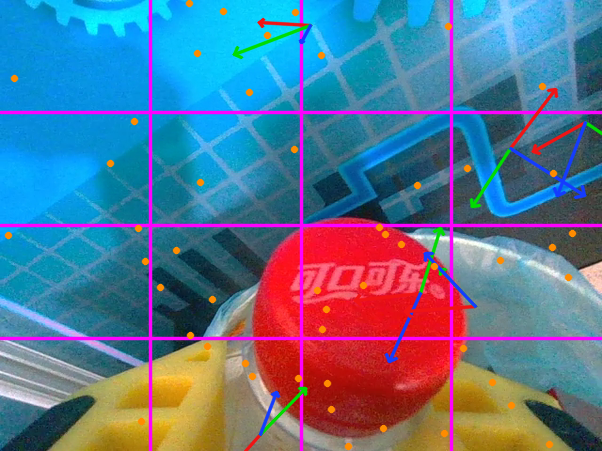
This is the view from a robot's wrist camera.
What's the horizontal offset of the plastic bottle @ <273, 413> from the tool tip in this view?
0.005 m left

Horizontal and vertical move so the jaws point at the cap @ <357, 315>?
0.008 m right; 0.037 m up

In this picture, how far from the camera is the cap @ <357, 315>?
about 0.053 m

